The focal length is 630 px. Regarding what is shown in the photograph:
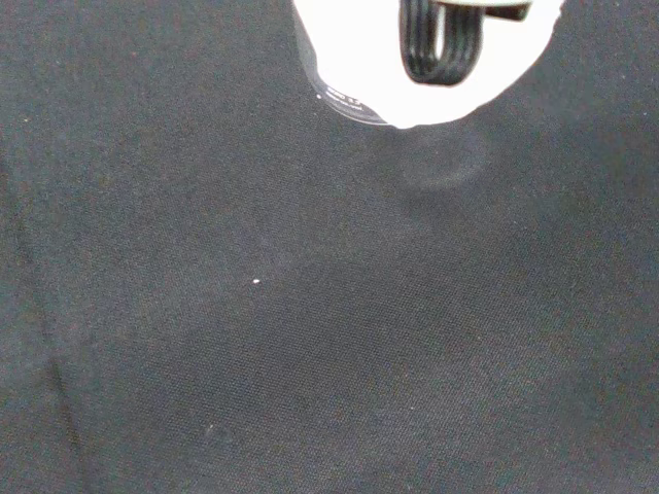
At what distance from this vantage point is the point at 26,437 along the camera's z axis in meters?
0.172

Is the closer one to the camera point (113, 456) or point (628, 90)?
point (113, 456)

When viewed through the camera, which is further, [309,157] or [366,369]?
[309,157]

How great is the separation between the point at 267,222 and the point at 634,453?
0.129m

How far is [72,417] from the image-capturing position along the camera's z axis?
17.5cm

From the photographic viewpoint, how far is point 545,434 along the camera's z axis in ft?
0.606

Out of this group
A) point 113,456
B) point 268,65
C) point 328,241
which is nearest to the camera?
point 113,456

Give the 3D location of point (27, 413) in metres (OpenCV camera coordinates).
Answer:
(-0.084, 0.045, 0.174)

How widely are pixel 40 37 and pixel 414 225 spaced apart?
14.1cm

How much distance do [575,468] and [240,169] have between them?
136mm

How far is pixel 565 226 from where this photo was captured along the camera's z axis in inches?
8.21

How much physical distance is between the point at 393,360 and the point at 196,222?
75mm

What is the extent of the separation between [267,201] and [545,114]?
0.338 feet

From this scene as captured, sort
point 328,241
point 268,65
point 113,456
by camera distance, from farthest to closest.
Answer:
point 268,65, point 328,241, point 113,456

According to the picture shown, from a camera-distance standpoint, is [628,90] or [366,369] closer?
[366,369]

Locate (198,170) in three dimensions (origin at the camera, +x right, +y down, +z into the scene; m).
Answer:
(-0.043, -0.025, 0.203)

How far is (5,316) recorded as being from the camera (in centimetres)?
18.3

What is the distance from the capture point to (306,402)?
0.182 metres

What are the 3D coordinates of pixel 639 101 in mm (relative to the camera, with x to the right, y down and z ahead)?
(110, -53, 228)

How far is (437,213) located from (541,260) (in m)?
0.036

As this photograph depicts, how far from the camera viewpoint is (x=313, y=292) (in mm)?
193

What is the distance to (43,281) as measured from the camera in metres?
0.187

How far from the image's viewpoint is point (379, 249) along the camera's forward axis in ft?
0.656
